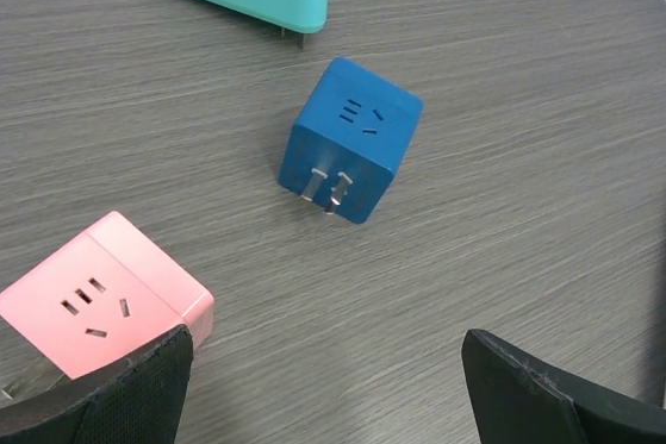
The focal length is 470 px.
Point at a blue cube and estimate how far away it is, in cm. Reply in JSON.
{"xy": [352, 141], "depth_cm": 24.3}
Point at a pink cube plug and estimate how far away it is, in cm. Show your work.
Position in the image: (98, 307)
Opposite edges: (56, 365), (161, 250)
Apparent size = sqrt((161 - 56)^2 + (365 - 250)^2) = 156 px
Physical size ≈ 5.8 cm
Depth = focal length * physical size / apparent size = 470 * 5.8 / 156 = 17.5 cm
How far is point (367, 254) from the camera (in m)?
0.29
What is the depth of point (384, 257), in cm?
29.1
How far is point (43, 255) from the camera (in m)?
0.24
